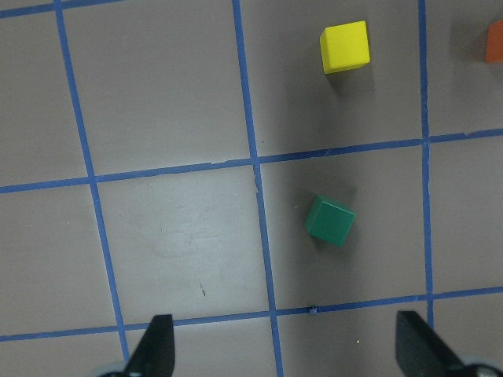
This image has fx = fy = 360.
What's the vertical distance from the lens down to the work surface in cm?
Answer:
About 51.6 centimeters
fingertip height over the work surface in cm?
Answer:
About 37.0 centimeters
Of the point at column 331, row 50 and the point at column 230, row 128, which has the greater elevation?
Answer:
The point at column 331, row 50
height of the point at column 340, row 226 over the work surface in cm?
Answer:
About 5.2 centimeters
